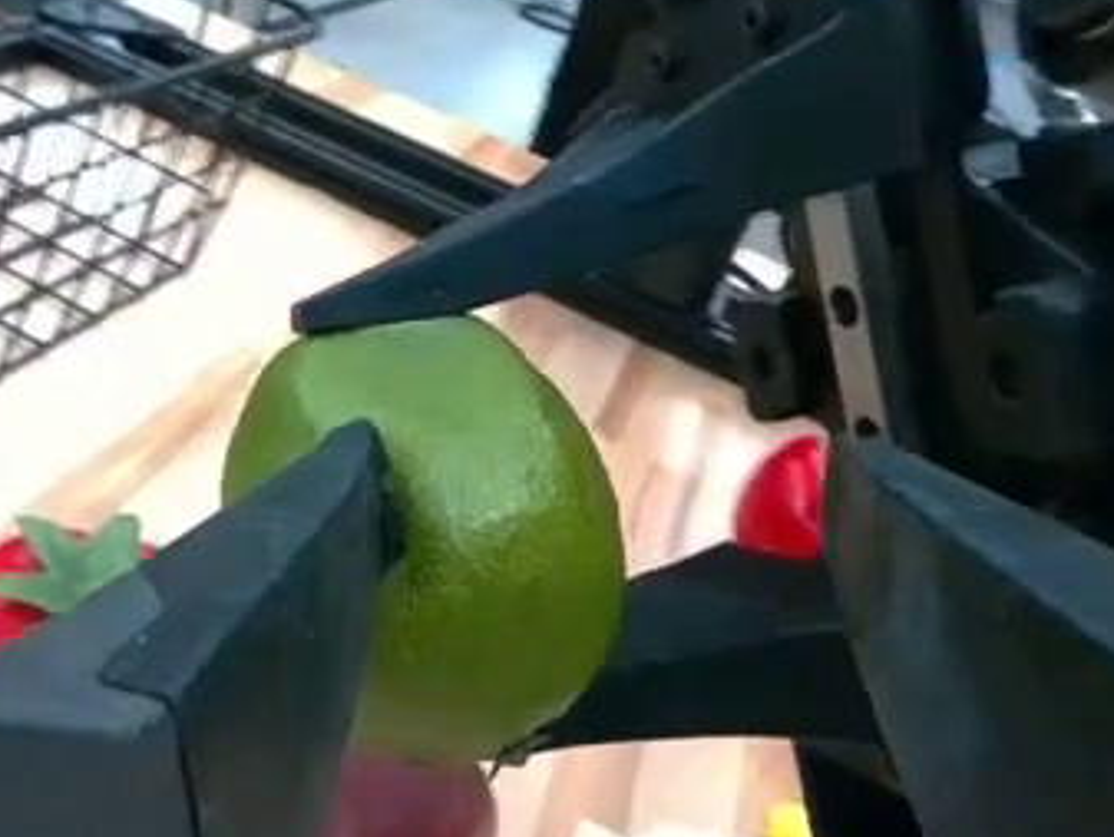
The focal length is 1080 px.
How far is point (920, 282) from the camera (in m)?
0.15
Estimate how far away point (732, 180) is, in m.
0.13
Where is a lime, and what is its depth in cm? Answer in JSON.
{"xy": [447, 511], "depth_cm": 10.5}
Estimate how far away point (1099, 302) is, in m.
0.13
